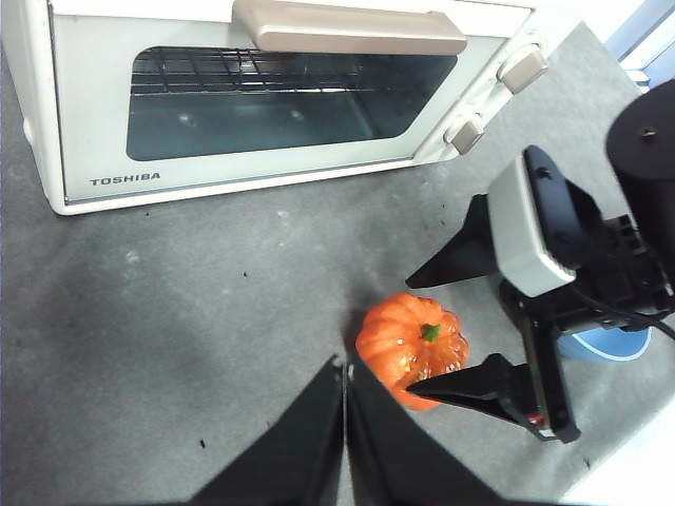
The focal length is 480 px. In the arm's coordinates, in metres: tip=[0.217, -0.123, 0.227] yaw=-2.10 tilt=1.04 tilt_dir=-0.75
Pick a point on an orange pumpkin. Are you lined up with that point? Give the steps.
Orange pumpkin: at (411, 342)
Spot straight below the gripper: (222, 492)
Error right in the picture: about 0.107 m
Error up in the picture: about 0.092 m
Picture right, in the arm's axes = (cos(yaw), sin(yaw)) = (cos(-2.10), sin(-2.10)) = (-0.505, -0.863)
Picture up, in the arm's axes = (-sin(yaw), cos(yaw)) = (0.863, -0.505)
Move = error right * picture right + error up * picture up = 0.107 * (-0.505, -0.863) + 0.092 * (0.863, -0.505) = (0.025, -0.139) m
Goal = tip + move = (0.217, -0.123) + (0.025, -0.139) = (0.242, -0.262) m
Distance to move = sqrt(0.025^2 + (-0.139)^2) = 0.141 m
Lined up (within 0.02 m)? 0.141 >= 0.02, so no
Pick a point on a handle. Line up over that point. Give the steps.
Handle: at (289, 26)
Spot straight below the gripper: (222, 492)
Error right in the picture: about -0.027 m, after correcting for the viewing angle (in raw pixels, the point is right of the landing spot)
Error up in the picture: about 0.158 m
Picture right, in the arm's axes = (cos(yaw), sin(yaw)) = (cos(-2.10), sin(-2.10)) = (-0.505, -0.863)
Picture up, in the arm's axes = (-sin(yaw), cos(yaw)) = (0.863, -0.505)
Move = error right * picture right + error up * picture up = -0.027 * (-0.505, -0.863) + 0.158 * (0.863, -0.505) = (0.150, -0.056) m
Goal = tip + move = (0.217, -0.123) + (0.150, -0.056) = (0.367, -0.179) m
Distance to move = sqrt(0.150^2 + (-0.056)^2) = 0.160 m
Lined up to begin with (within 0.02 m)? 0.160 >= 0.02, so no
